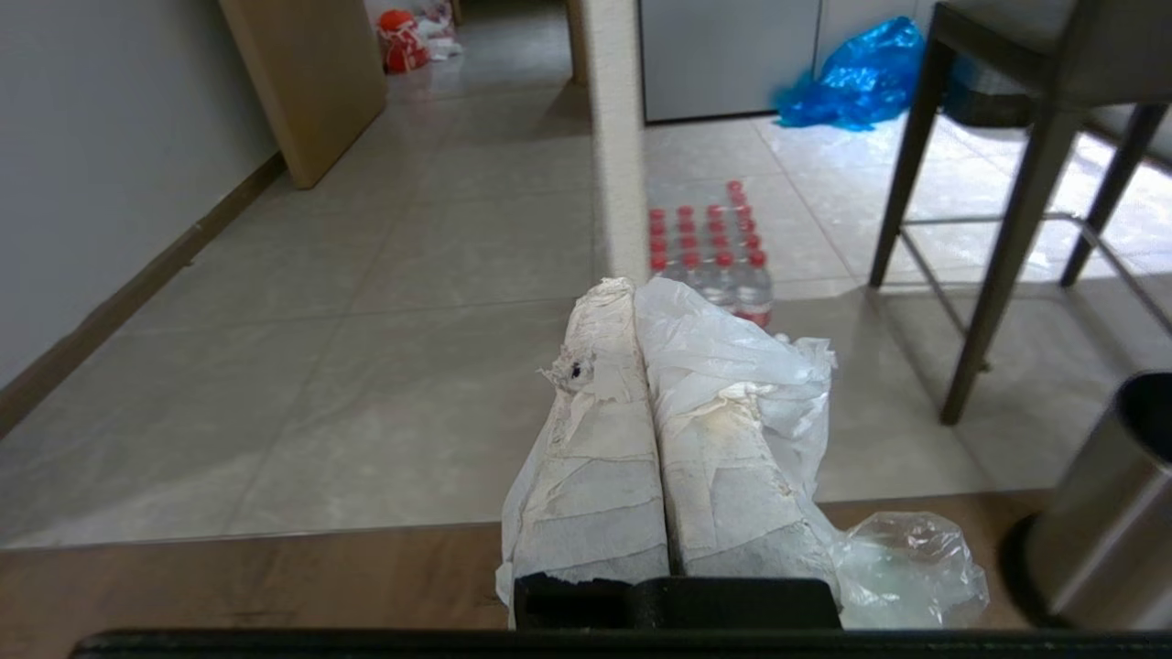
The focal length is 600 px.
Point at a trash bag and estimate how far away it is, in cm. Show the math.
Location: (856, 97)
Opposite edges: (835, 50), (872, 124)
Size in the image = √((872 − 835)² + (124 − 50)²) = 83 px
True size ≈ 30.7 cm
Depth = focal length × true size ÷ size in the image = 600 × 30.7 ÷ 83 = 221.9 cm
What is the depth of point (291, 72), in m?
2.031
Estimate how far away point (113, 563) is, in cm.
93.6
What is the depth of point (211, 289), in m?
1.610
